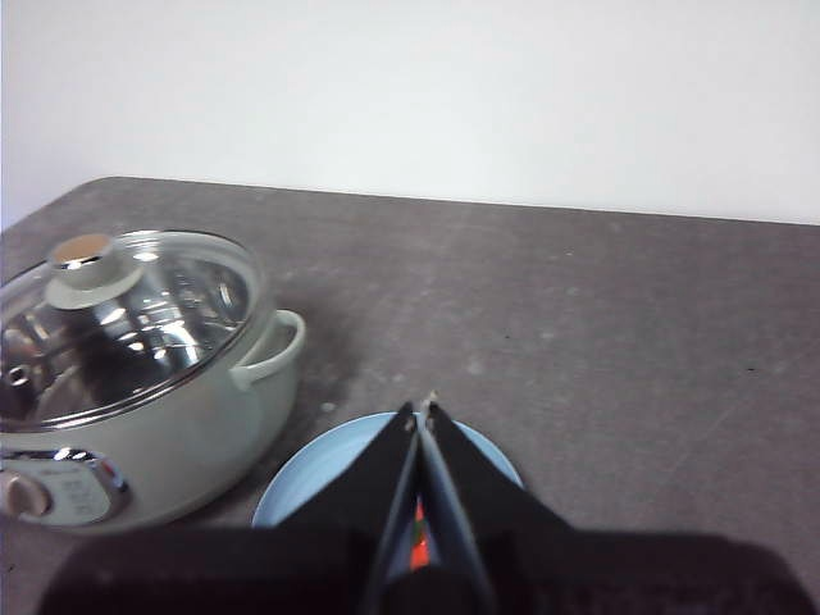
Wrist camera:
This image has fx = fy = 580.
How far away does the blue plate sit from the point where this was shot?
473 mm
